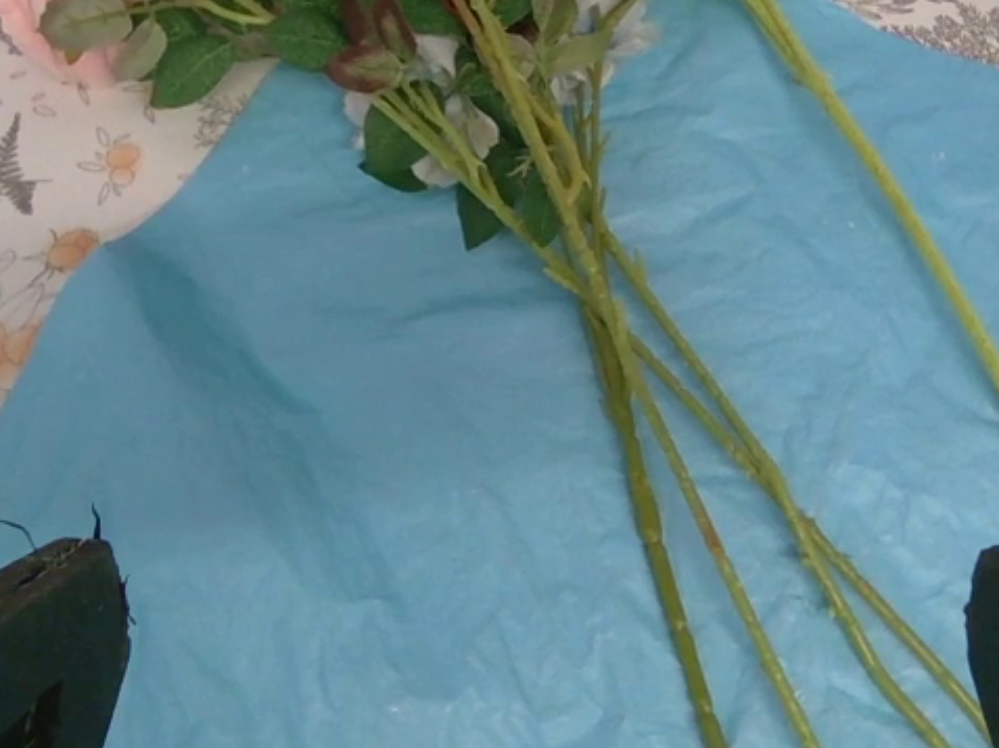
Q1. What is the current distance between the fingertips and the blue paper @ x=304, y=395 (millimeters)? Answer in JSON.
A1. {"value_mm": 240}

